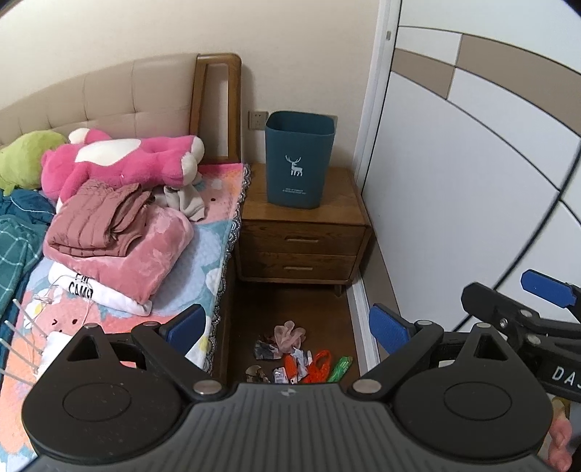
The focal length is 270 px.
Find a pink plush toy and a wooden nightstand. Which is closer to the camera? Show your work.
Pink plush toy: pixel (150, 163), depth ~ 68.6 cm
Wooden nightstand: pixel (319, 244), depth ~ 95.8 cm
Depths: 68.6 < 95.8
Closer: pink plush toy
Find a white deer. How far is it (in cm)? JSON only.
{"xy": [295, 171], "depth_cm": 79.4}
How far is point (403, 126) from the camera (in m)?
0.756
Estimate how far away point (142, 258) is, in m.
0.549
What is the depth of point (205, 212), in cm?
82.3
